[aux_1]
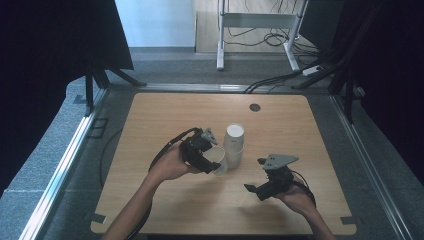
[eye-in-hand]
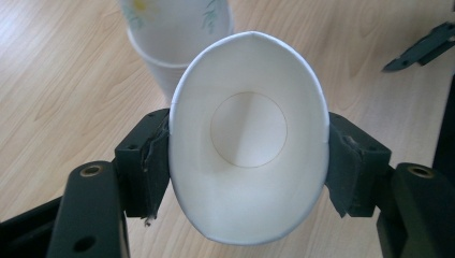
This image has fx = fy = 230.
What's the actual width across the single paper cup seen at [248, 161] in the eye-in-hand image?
2.4 in, roughly.
